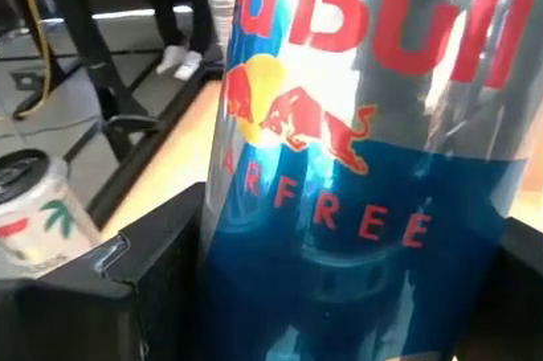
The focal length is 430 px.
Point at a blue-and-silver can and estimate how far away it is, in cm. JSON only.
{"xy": [391, 88], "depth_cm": 5.9}
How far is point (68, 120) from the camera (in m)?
2.437
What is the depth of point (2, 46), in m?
3.688
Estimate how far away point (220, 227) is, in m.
0.074
